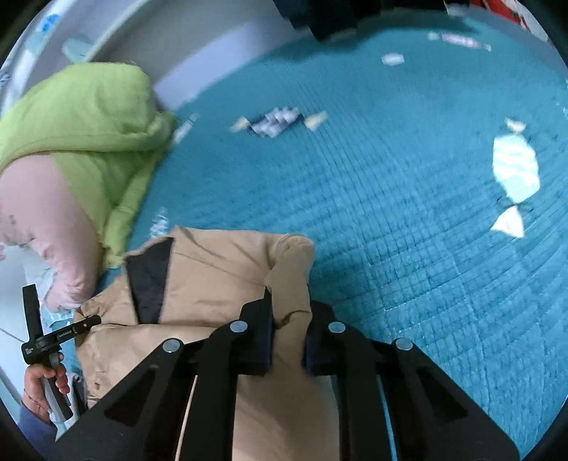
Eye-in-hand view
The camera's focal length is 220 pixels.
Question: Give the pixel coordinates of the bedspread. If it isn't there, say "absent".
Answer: <390, 177>

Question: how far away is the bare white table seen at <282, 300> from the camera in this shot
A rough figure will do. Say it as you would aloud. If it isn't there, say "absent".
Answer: absent

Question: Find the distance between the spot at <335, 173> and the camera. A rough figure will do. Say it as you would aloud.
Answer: Twenty-one centimetres.

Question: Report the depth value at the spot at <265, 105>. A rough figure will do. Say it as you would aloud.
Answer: Thirty-four centimetres.

